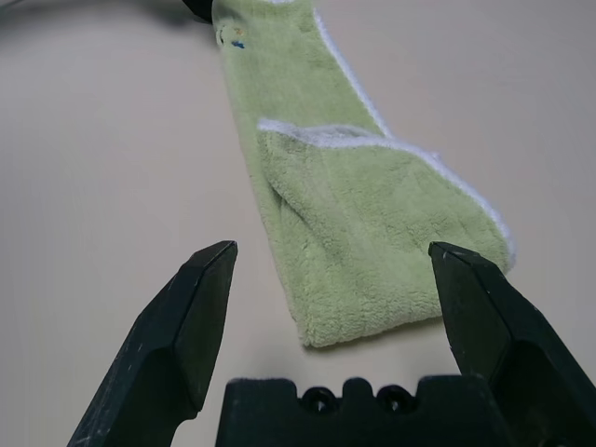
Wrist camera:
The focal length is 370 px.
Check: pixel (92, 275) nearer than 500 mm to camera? yes
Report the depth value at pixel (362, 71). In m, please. 0.329 m
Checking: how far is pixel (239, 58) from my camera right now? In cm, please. 31.5 cm
